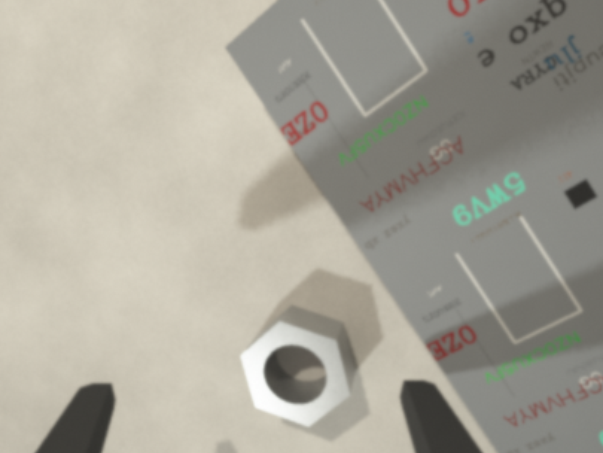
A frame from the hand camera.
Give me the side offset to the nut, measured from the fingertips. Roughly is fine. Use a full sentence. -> In the left-right direction, the nut is displaced from the claw by 9mm to the right.
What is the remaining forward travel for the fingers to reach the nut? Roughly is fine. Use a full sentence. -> The nut lies ahead of the gripper tips, along the gripper axis, by 18mm.
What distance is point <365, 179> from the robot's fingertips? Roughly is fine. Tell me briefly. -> Distance from the fingertips to point <365, 179>: 52mm.
